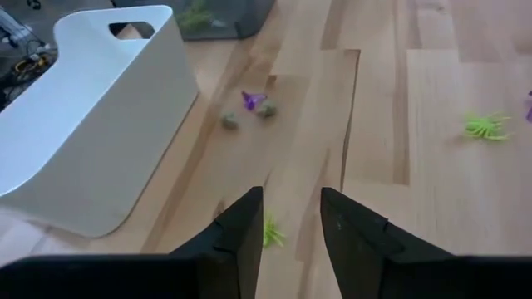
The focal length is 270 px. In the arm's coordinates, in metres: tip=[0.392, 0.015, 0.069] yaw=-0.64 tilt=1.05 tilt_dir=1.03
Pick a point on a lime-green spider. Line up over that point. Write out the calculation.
Lime-green spider: at (483, 127)
Going straight down, the gripper lands at: (305, 258)
Offset right in the picture ≈ 0.138 m
Offset up in the picture ≈ 0.083 m
Picture right, in the arm's axes = (cos(yaw), sin(yaw)) = (cos(-0.64), sin(-0.64)) = (0.802, -0.597)
Picture up, in the arm's axes = (-sin(yaw), cos(yaw)) = (0.597, 0.802)
Move = offset right × picture right + offset up × picture up = 0.138 × (0.802, -0.597) + 0.083 × (0.597, 0.802) = (0.160, -0.016) m
Target = tip + move = (0.392, 0.015) + (0.160, -0.016) = (0.552, -0.001) m
Length of the move = √(0.160² + (-0.016)²) = 0.161 m
Lined up before the move (within 0.02 m)? 0.161 ≥ 0.02, so no
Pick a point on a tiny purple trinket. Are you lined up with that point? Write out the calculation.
Tiny purple trinket: at (253, 99)
Going straight down, the gripper lands at: (305, 258)
Offset right in the picture ≈ -0.036 m
Offset up in the picture ≈ 0.150 m
Picture right, in the arm's axes = (cos(yaw), sin(yaw)) = (cos(-0.64), sin(-0.64)) = (0.802, -0.597)
Picture up, in the arm's axes = (-sin(yaw), cos(yaw)) = (0.597, 0.802)
Move = offset right × picture right + offset up × picture up = -0.036 × (0.802, -0.597) + 0.150 × (0.597, 0.802) = (0.061, 0.142) m
Target = tip + move = (0.392, 0.015) + (0.061, 0.142) = (0.453, 0.157) m
Length of the move = √(0.061² + 0.142²) = 0.155 m
Lined up (within 0.02 m)? 0.155 ≥ 0.02, so no
